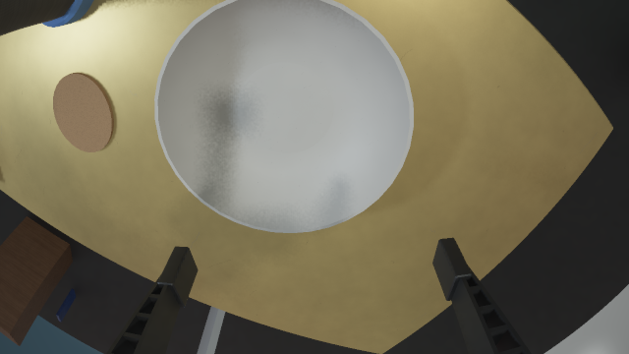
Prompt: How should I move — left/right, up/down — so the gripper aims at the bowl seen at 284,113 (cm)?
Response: Left by 2.5 cm, up by 1.0 cm

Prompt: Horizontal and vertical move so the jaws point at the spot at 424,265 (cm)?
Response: Right by 13.4 cm, down by 17.9 cm

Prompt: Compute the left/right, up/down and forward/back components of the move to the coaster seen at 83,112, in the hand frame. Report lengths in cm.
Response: Left by 24.0 cm, up by 2.2 cm, forward by 16.1 cm

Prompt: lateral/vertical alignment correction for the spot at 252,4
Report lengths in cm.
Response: Left by 4.0 cm, up by 9.9 cm

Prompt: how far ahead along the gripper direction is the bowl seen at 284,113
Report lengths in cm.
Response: Approx. 15.3 cm

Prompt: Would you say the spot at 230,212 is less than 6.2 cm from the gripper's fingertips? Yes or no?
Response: No

